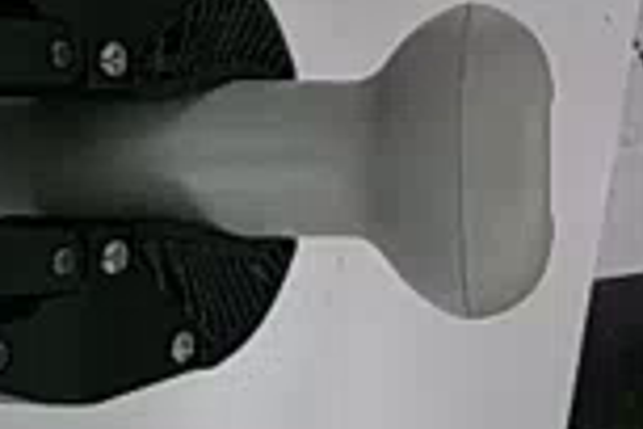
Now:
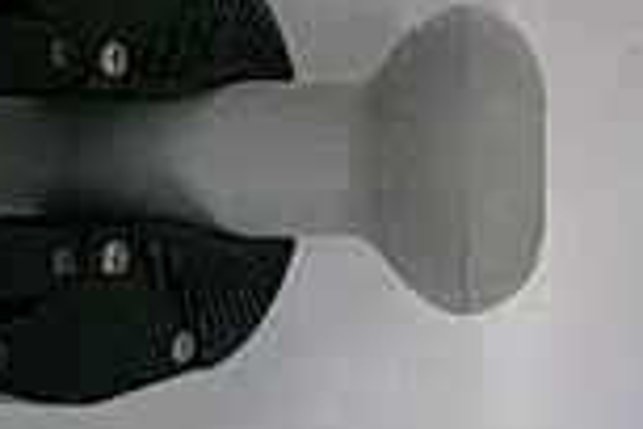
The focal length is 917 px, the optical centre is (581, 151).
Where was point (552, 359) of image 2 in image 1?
out of view
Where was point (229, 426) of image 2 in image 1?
out of view
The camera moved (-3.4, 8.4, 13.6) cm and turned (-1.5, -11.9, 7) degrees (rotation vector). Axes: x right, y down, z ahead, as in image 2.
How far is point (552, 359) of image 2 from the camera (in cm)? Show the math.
Match in image 1: out of view, so can't triangulate
Depth ≈ 31.2 cm
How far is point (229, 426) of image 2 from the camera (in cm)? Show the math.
Match in image 1: out of view, so can't triangulate
Depth ≈ 23.6 cm
